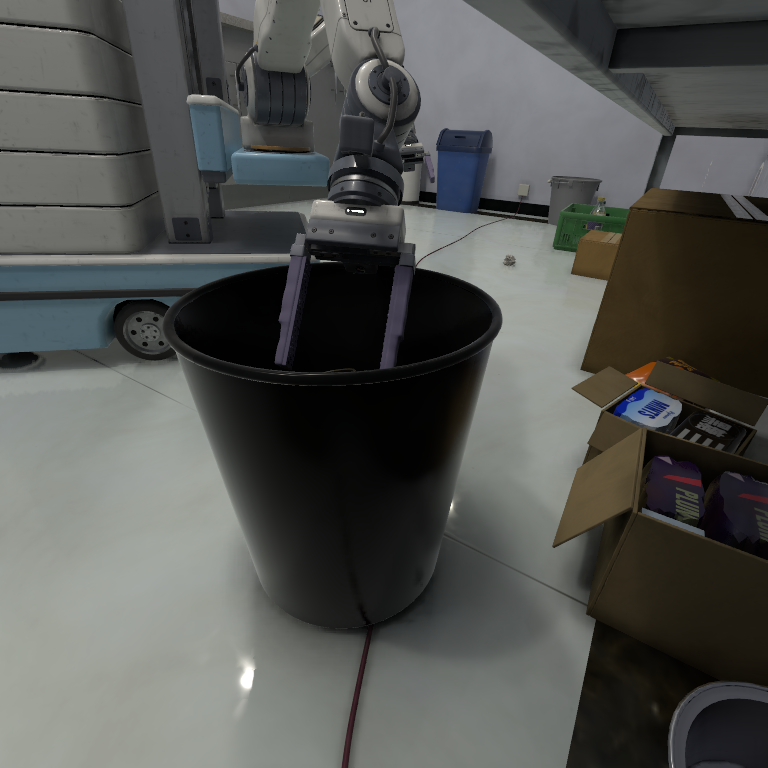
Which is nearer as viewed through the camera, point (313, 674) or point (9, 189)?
point (313, 674)

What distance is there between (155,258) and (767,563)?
3.004 feet

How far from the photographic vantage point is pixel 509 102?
281.3 cm

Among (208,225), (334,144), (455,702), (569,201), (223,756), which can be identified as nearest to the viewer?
(223,756)

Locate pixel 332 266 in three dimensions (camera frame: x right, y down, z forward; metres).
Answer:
(-0.057, -0.131, 0.482)

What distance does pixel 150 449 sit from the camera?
653 millimetres

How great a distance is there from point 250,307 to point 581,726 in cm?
49.0

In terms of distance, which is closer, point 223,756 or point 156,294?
point 223,756

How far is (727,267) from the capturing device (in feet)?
2.451

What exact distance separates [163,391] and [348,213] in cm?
59.0

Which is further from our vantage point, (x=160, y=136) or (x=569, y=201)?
(x=569, y=201)

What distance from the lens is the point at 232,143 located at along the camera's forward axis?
89.8 centimetres

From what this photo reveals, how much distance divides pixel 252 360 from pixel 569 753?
45.4 centimetres

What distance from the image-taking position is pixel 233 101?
2.303 metres

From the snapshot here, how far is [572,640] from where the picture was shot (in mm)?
430

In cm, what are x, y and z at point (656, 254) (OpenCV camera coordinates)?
(50.0, -23.8, 79.4)

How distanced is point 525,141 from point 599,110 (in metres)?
0.446

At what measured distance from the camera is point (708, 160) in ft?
7.925

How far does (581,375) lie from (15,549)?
97.4 cm

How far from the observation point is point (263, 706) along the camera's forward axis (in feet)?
1.208

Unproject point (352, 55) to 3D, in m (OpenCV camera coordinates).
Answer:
(-0.028, -0.297, 0.390)

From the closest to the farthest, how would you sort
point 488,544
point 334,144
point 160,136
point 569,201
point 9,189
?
1. point 488,544
2. point 9,189
3. point 160,136
4. point 569,201
5. point 334,144

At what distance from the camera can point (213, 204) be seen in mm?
1110
